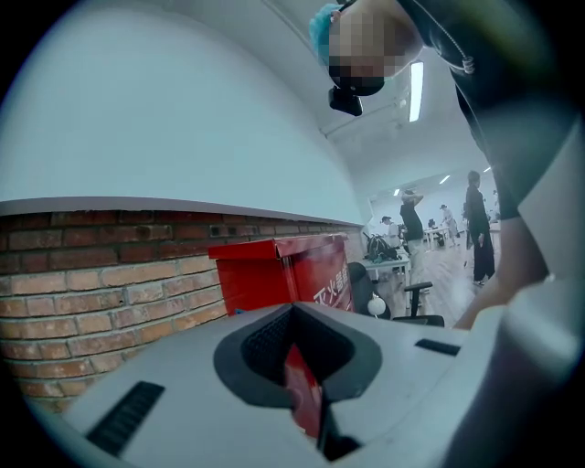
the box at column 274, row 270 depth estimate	17.7 centimetres
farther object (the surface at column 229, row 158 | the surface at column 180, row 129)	The surface at column 229, row 158
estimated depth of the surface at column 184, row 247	38.1 centimetres
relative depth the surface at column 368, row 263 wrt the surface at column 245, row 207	155.5 centimetres
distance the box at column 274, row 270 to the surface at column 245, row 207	34.0 centimetres
